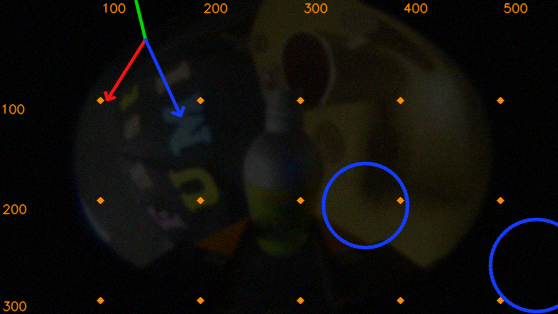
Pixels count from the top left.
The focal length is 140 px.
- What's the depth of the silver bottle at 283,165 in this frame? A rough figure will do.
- Seen from the camera, the silver bottle at 283,165 lies at a depth of 0.08 meters.
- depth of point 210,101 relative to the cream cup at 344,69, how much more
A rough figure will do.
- The distance from the camera to point 210,101 exceeds that to the cream cup at 344,69 by 0.59 meters.
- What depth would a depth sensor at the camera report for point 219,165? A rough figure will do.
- The range from the camera to point 219,165 is 0.75 meters.
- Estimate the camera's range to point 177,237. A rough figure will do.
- From the viewpoint of this photo, point 177,237 is 0.80 meters away.
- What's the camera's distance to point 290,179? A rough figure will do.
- As far as I can tell, point 290,179 is 0.09 meters from the camera.
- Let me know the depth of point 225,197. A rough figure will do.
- The range from the camera to point 225,197 is 0.79 meters.
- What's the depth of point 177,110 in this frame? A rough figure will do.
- Relative to the camera, point 177,110 sits at a depth of 0.62 meters.
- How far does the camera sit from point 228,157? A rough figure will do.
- In this image, the depth of point 228,157 is roughly 0.75 meters.
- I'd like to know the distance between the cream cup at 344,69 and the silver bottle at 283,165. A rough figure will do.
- The distance separating the cream cup at 344,69 and the silver bottle at 283,165 is roughly 0.07 meters.
